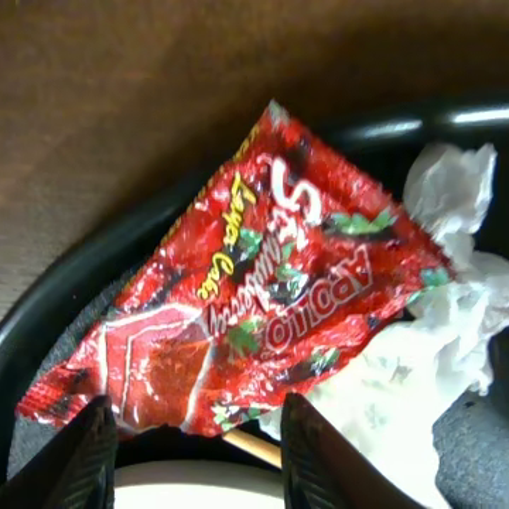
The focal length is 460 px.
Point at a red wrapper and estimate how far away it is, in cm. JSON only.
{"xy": [293, 262], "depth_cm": 11.2}
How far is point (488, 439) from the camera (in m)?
0.153
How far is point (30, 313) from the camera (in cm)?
13.9
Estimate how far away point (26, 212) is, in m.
0.152
